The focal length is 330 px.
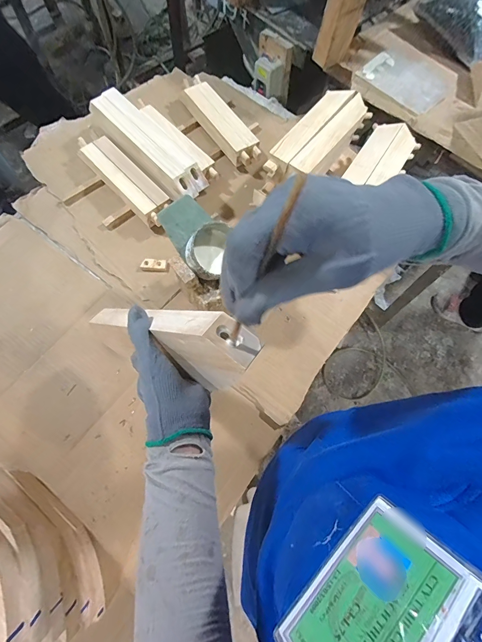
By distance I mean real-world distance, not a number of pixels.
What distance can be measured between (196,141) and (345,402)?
1.053 metres

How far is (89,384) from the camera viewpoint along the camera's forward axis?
1.983ft

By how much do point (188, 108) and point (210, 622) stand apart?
0.964 meters

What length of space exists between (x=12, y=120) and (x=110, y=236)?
1.775 m

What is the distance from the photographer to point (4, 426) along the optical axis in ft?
1.853

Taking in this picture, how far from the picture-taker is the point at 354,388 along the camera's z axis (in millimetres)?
1350

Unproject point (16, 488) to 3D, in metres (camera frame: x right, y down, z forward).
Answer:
(-0.319, 0.238, 0.474)

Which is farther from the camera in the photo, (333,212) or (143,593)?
(143,593)

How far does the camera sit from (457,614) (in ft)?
0.491

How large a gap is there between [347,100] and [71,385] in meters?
0.827

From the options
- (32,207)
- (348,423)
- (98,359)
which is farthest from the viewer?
(32,207)

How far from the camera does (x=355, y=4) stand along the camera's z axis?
0.700m

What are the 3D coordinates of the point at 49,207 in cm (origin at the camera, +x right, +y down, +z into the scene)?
(-42.4, -25.3, 74.1)

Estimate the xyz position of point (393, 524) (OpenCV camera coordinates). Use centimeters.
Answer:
(8.8, 11.7, 19.2)

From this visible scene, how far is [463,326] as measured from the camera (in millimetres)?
1462

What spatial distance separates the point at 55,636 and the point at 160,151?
0.756m

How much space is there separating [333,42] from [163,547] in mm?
985

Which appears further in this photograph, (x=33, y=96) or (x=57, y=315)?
(x=33, y=96)

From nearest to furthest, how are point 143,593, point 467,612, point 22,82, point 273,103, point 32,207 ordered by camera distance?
point 467,612
point 143,593
point 32,207
point 273,103
point 22,82

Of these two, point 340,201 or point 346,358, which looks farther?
point 346,358

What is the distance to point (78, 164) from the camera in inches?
30.60

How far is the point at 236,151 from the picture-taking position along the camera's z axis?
0.750 metres

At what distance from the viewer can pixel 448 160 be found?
2.464ft
